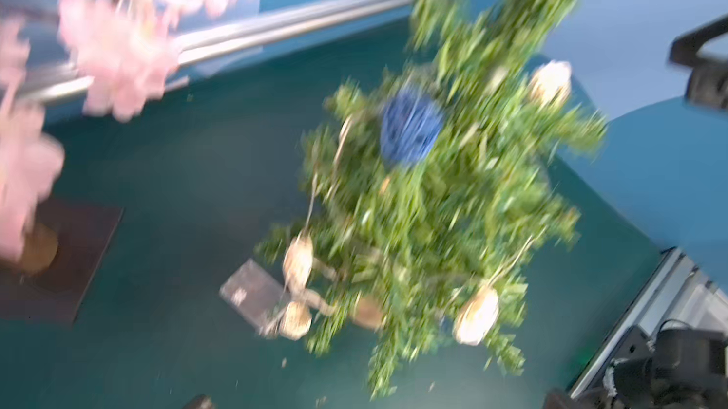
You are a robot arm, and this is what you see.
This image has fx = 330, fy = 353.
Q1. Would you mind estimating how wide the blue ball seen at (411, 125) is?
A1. Looks like 2.7 cm.

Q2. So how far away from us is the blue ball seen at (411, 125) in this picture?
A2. The camera is 14.9 cm from the blue ball seen at (411, 125).

